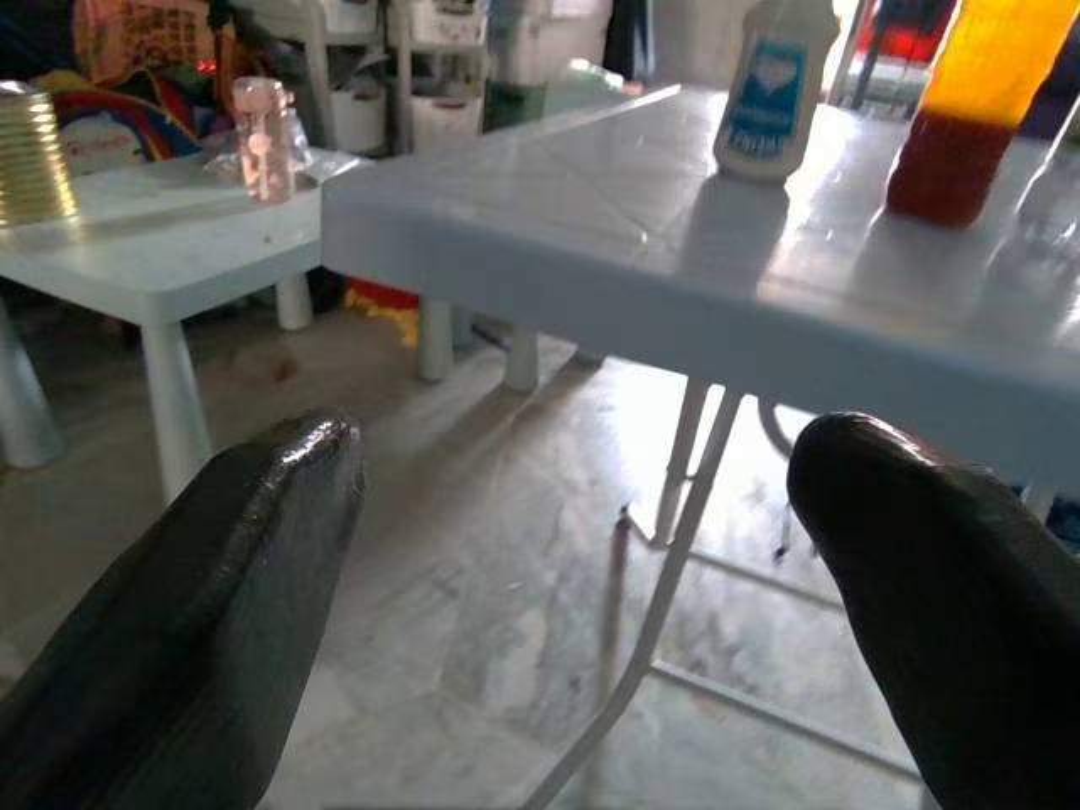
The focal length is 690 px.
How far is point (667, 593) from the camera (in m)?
0.82
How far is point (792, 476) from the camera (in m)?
0.10
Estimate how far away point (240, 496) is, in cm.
6.9
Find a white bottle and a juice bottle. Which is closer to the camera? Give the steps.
White bottle: at (788, 34), depth ≈ 42.2 cm
Juice bottle: at (1003, 43), depth ≈ 37.9 cm
Depths: 37.9 < 42.2
Closer to the camera: juice bottle
